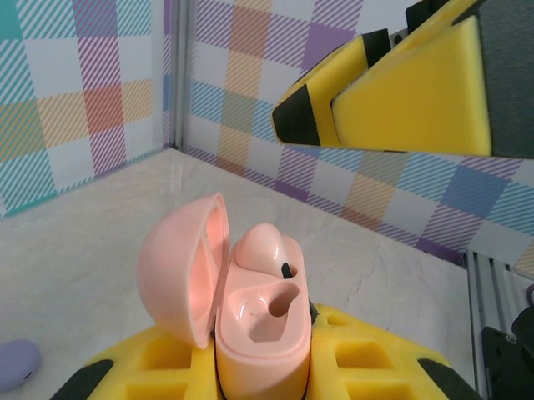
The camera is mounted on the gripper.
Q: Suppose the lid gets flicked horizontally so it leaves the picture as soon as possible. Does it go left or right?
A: Left.
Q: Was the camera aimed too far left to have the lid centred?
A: No.
